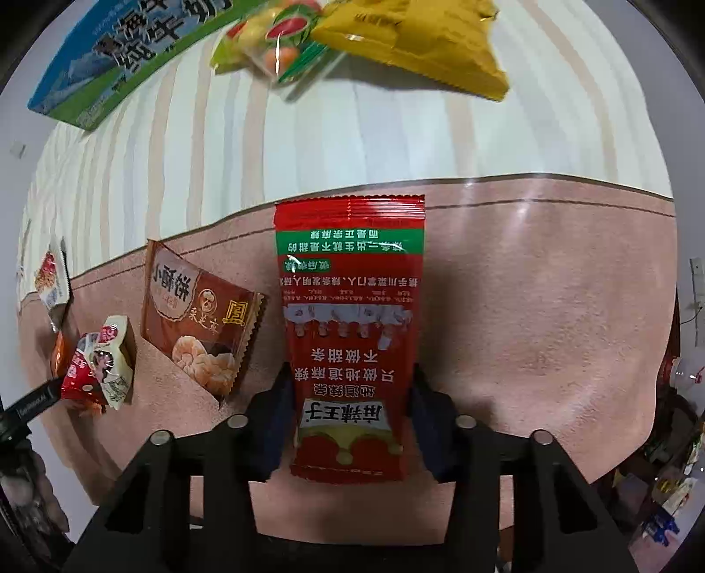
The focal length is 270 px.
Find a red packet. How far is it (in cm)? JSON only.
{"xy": [348, 255], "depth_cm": 8.8}
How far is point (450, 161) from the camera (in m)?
0.102
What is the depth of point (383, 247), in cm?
8.7
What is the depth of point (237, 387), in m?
0.127
